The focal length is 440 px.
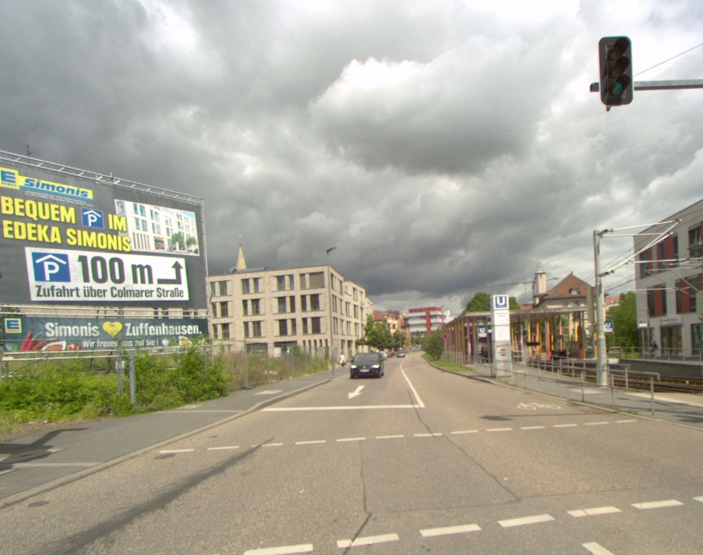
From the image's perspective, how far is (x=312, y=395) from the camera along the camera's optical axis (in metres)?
16.6

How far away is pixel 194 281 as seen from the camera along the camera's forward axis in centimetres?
1757

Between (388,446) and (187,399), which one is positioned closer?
(388,446)

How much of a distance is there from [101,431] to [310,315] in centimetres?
5679

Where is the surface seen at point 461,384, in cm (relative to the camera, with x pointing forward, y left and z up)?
(1911, -513, -490)

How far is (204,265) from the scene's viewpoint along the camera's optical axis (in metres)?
18.1

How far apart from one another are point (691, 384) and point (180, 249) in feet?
73.1

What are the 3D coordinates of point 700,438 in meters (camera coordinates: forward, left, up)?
(6.57, -6.08, -2.74)

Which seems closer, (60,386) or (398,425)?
(398,425)

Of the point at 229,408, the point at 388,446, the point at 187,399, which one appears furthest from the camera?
the point at 187,399

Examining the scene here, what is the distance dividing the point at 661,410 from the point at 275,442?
9.41 metres

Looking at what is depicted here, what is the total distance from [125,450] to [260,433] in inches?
95.4

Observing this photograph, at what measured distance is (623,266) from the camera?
16.0m

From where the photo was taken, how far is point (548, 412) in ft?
34.2

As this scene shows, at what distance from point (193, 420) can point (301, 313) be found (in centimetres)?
5643

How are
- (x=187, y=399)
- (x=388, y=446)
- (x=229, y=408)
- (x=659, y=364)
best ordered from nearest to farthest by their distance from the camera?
(x=388, y=446), (x=229, y=408), (x=187, y=399), (x=659, y=364)

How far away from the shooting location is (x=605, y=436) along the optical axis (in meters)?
7.19

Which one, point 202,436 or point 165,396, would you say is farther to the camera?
point 165,396

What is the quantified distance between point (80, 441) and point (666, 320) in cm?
4342

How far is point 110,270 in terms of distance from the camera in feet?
51.2

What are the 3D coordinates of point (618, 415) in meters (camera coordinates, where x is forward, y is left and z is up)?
(9.17, -6.27, -3.18)

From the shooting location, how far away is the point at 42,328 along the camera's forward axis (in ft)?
46.5

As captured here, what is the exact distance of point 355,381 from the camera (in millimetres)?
22635
